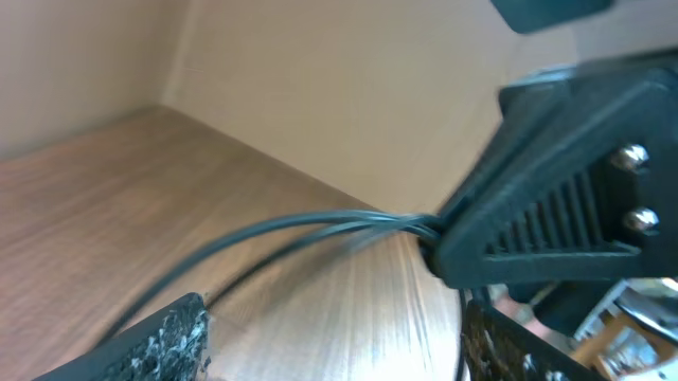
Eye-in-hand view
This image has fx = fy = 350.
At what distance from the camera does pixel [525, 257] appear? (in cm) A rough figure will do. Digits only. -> 11
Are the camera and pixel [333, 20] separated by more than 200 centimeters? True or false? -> False
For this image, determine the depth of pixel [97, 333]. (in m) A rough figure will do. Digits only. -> 0.32
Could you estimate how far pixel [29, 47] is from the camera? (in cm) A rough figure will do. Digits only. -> 42
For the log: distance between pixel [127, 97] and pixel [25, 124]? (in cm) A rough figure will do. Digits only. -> 22
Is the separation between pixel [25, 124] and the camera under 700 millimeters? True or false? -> True
